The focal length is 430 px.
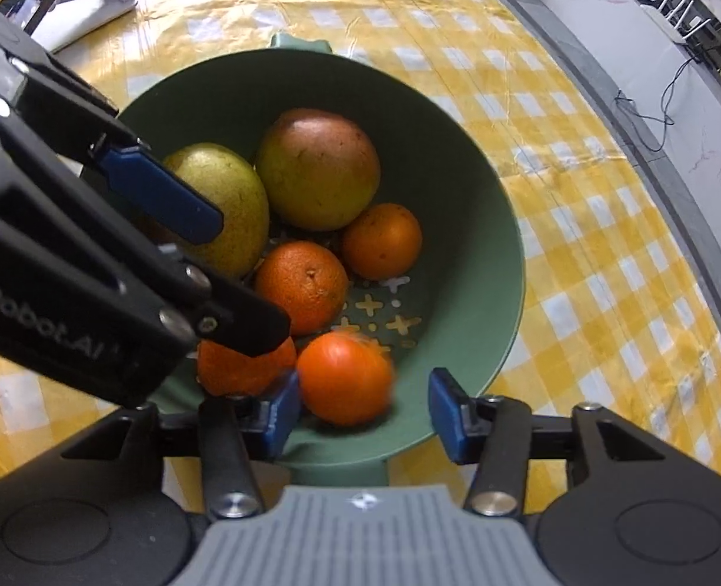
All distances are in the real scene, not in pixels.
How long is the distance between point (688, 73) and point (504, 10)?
116.8 cm

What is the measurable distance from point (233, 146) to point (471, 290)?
0.491 feet

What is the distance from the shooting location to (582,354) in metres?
0.290

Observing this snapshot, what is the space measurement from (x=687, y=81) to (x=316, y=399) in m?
1.638

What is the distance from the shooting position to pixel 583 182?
36.1 centimetres

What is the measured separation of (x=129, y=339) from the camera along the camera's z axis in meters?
0.063

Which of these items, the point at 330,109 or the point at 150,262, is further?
the point at 330,109

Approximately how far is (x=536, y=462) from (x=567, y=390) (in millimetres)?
58

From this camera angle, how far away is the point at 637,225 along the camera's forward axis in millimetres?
368

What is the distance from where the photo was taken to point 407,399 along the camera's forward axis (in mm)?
192

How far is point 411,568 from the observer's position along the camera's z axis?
0.044 metres

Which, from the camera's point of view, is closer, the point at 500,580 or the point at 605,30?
the point at 500,580

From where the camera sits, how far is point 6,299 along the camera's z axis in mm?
45

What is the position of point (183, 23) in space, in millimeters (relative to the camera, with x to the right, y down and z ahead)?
(-149, -222, 296)

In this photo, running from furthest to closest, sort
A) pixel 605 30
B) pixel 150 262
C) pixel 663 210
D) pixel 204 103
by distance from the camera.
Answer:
pixel 605 30, pixel 663 210, pixel 204 103, pixel 150 262

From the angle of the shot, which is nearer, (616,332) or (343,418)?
(343,418)

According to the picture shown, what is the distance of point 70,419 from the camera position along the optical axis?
7.16 inches

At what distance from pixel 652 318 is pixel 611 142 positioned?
8.09 inches

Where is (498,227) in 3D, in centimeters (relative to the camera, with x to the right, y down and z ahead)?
(6.8, -3.2, 20.8)

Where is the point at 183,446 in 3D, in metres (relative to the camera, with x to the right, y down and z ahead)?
(-0.039, 0.035, 0.089)

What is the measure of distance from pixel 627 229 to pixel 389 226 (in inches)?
10.71

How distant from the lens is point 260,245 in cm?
20.8

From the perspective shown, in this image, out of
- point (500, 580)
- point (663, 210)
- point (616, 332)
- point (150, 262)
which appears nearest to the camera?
point (500, 580)
